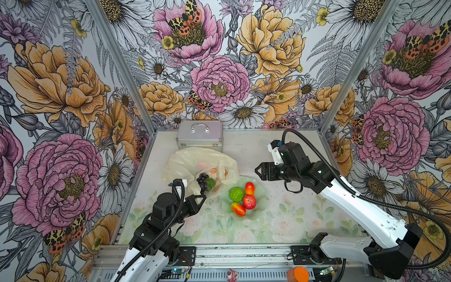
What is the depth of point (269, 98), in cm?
110.0
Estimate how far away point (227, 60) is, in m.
0.93
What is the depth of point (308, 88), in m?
1.06
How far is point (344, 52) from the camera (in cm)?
90.5
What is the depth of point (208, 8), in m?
0.77
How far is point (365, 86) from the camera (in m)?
0.90
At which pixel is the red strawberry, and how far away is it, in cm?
(249, 202), 84.3 cm
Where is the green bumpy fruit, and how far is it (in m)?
(236, 194), 0.873 m
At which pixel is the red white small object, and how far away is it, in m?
(232, 276), 0.668 m
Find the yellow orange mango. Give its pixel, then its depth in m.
(238, 208), 0.839 m
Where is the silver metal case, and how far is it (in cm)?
(190, 133), 101.6 cm
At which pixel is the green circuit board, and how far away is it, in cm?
(326, 270), 72.3 cm
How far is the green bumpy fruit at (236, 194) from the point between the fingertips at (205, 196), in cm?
19.0
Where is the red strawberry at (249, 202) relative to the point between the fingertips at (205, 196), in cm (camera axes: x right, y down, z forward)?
19.6, 5.8, 10.3
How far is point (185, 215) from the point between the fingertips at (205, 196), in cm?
12.5
